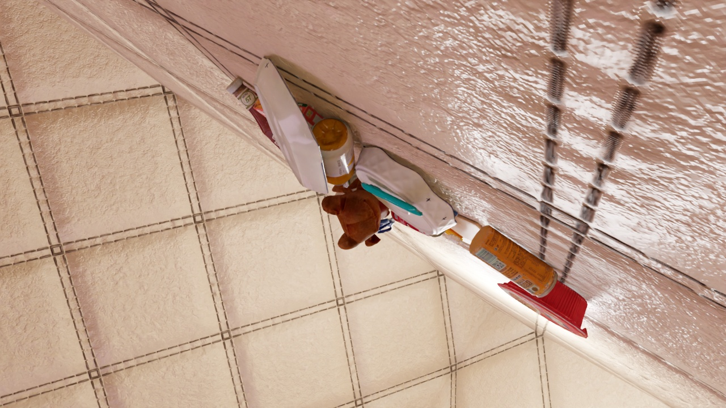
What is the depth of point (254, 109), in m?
1.01
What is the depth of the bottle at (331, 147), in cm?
86.7
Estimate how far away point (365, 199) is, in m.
1.24
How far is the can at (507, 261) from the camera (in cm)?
87.8
